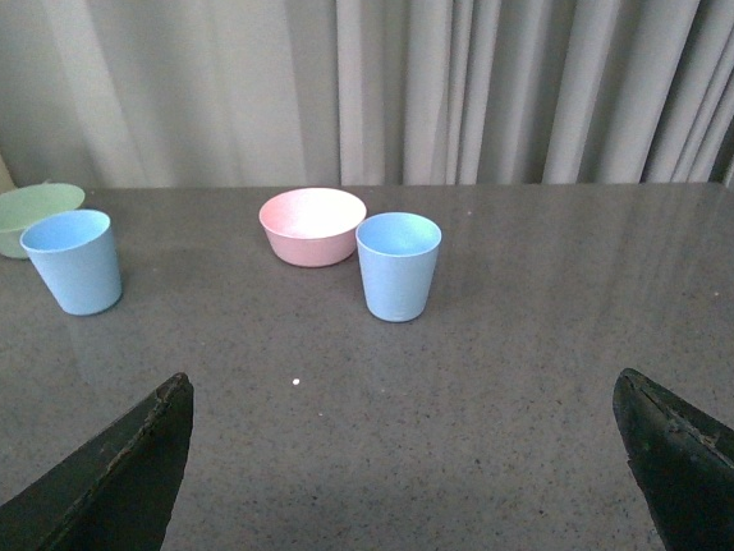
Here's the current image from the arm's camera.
Input: What's the spatial distance between the spot at (673, 419) and the spot at (342, 157)?
A) 39.6 inches B) 26.6 inches C) 17.9 inches
Output: B
Input: Where along the depth axis is the spot at (673, 419), counting from the camera?
A) 3.3 inches B) 5.5 inches C) 2.0 inches D) 1.2 inches
Output: A
Input: does the camera sit more than 60 inches from the spot at (26, 10)
A) No B) Yes
Output: A
